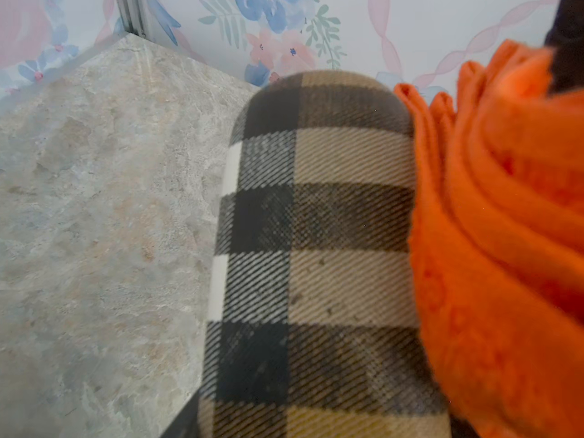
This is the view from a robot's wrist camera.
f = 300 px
Is pixel (378, 139) at a shallower depth than pixel (116, 282)? Return a boolean.
true

Is pixel (198, 248) at a shallower depth than pixel (408, 217)? Return a boolean.
false

Is pixel (172, 107) at a shallower depth than pixel (95, 411)? Return a boolean.
false

Camera-to-pixel (115, 255) range (centimetres)?
38.5 cm

